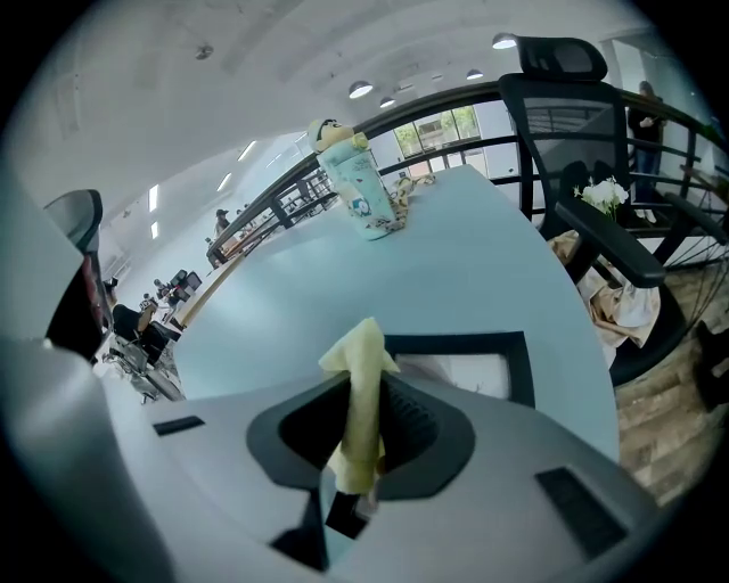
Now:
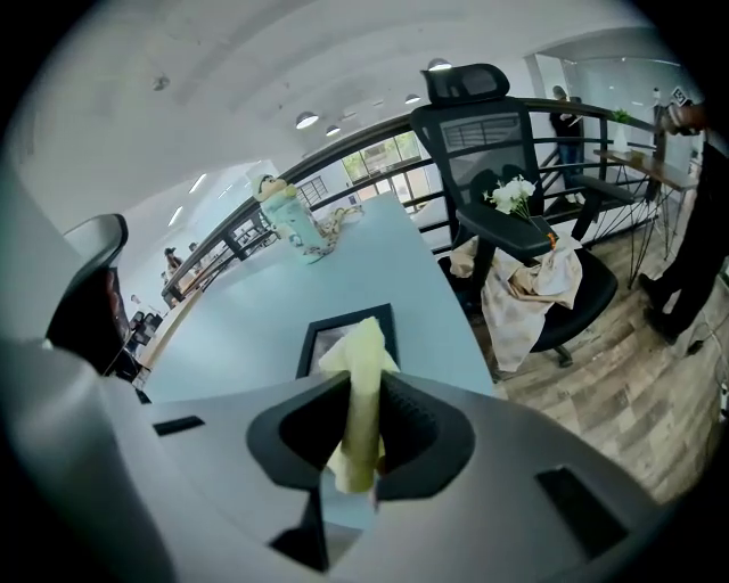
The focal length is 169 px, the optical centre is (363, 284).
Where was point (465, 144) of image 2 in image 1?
[551, 127]
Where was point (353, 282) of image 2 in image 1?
[446, 277]
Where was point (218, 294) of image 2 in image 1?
[260, 261]
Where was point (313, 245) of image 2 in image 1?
[383, 216]
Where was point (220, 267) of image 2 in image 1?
[265, 232]
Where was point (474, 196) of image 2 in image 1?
[564, 189]
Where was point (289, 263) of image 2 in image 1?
[344, 237]
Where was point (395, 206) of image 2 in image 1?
[480, 181]
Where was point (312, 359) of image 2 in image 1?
hidden
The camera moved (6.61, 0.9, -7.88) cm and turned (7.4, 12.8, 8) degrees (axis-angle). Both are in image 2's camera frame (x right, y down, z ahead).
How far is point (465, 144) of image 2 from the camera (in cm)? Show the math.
Same point in image 1: (551, 127)
Lens distortion: too large to triangulate
Depth ≈ 45.9 cm
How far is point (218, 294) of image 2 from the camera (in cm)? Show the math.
Same point in image 1: (260, 261)
Lens distortion: too large to triangulate
Depth ≈ 61.0 cm
